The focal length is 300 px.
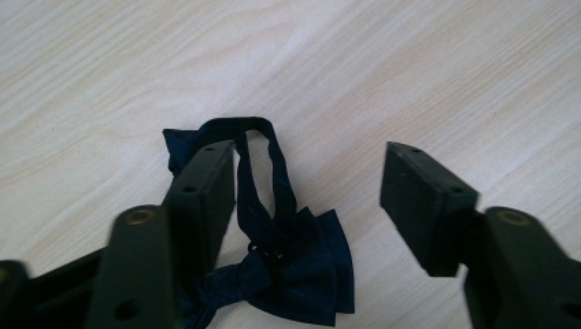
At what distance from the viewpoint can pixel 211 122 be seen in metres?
0.132

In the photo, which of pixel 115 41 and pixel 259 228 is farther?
pixel 115 41

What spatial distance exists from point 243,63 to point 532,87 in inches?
5.94

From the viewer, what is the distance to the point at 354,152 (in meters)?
0.152

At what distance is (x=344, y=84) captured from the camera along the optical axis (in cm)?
15.8

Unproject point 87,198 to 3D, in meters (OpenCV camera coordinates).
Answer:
(-0.110, 0.018, 0.160)

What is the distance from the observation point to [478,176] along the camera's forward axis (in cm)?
14.6

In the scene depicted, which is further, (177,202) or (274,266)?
(274,266)

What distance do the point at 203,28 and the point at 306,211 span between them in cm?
11.9

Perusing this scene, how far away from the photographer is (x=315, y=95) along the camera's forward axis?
0.158 m

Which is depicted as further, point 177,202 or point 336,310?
point 336,310

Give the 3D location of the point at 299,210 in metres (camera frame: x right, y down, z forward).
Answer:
(0.004, 0.023, 0.151)

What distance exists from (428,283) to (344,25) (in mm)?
139

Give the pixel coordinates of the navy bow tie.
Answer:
(295, 267)

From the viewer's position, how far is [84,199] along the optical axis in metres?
0.160

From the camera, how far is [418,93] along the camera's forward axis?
0.154m

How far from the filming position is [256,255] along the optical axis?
0.428ft

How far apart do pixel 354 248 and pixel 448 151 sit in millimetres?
68
